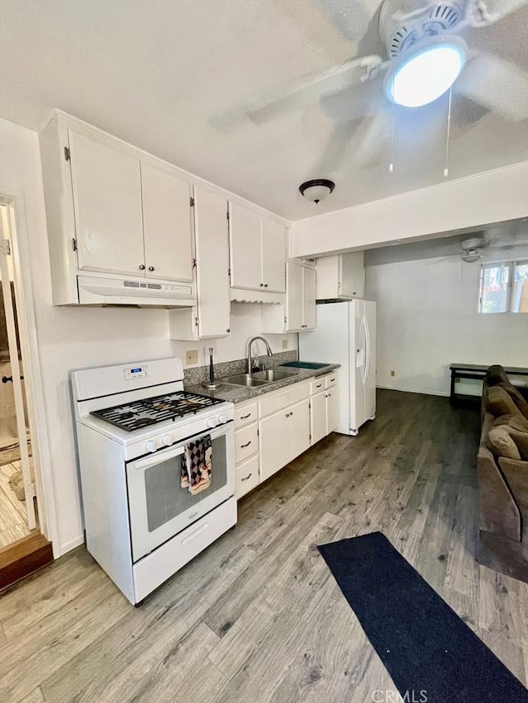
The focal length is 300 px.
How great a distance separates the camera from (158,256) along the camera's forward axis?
1.94 meters

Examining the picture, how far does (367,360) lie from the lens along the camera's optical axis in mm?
3773

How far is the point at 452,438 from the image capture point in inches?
142

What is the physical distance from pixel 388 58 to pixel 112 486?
7.53ft

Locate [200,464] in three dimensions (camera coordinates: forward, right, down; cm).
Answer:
(176, -37, 66)

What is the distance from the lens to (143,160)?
1872 millimetres

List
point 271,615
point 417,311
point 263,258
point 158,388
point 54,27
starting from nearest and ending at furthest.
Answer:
1. point 54,27
2. point 271,615
3. point 158,388
4. point 263,258
5. point 417,311

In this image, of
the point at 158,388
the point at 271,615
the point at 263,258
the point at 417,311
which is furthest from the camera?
the point at 417,311

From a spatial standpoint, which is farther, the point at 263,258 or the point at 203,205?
the point at 263,258

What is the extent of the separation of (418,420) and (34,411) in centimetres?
434

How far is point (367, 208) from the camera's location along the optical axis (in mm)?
2717

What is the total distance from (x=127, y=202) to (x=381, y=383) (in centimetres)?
567

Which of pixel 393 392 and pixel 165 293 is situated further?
pixel 393 392

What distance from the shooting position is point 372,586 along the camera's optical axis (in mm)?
1668

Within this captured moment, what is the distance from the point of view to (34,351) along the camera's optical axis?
1.73 meters

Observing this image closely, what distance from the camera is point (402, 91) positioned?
1.16 metres

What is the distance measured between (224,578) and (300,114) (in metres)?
2.54

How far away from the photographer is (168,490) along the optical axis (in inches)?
64.1

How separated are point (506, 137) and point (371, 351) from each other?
8.02ft

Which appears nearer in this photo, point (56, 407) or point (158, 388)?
point (56, 407)

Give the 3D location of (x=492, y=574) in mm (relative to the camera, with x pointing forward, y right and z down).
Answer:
(1714, 1302, 1272)

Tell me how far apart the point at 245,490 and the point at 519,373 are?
459 cm

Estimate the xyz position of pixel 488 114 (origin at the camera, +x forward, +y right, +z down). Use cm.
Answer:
(157, 117, -123)
